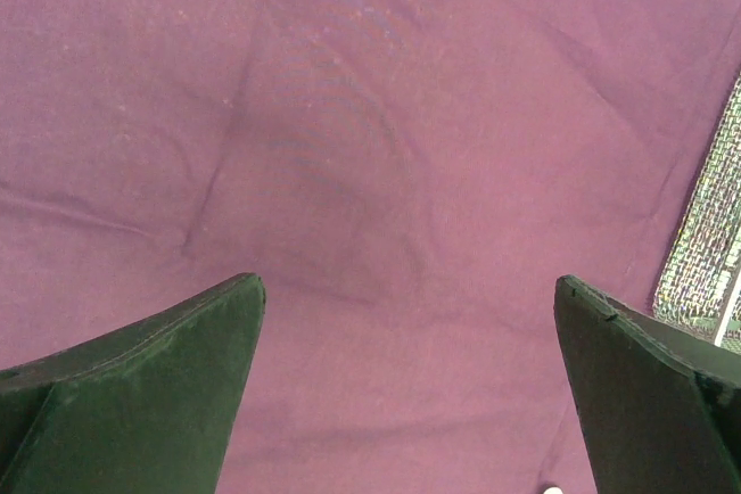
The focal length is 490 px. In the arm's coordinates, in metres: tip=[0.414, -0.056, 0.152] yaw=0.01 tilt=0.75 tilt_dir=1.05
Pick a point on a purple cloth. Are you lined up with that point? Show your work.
Purple cloth: pixel (397, 126)
Going straight down, the gripper lands at: (311, 198)
Offset right in the picture ~ 0.050 m
Offset up in the picture ~ 0.037 m
Picture right, in the arm's axes = (cos(yaw), sin(yaw)) = (cos(0.01), sin(0.01)) = (1.000, 0.010)
Picture up, in the arm's axes = (-sin(yaw), cos(yaw)) = (-0.010, 1.000)
Move = offset right * picture right + offset up * picture up = 0.050 * (1.000, 0.010) + 0.037 * (-0.010, 1.000) = (0.050, 0.037) m
Target = tip + move = (0.414, -0.056) + (0.050, 0.037) = (0.464, -0.019) m
Length of the move = sqrt(0.050**2 + 0.037**2) = 0.062 m
Lined up (within 0.02 m)? 0.062 >= 0.02, so no
